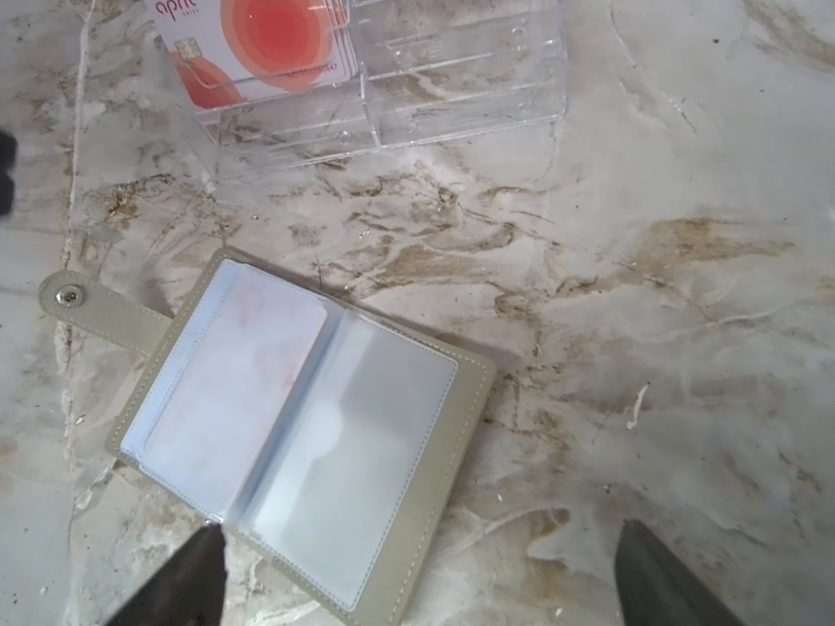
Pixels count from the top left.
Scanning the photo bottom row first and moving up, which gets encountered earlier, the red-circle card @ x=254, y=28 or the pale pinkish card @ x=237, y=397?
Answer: The pale pinkish card
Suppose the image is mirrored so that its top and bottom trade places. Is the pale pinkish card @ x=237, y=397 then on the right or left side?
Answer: Left
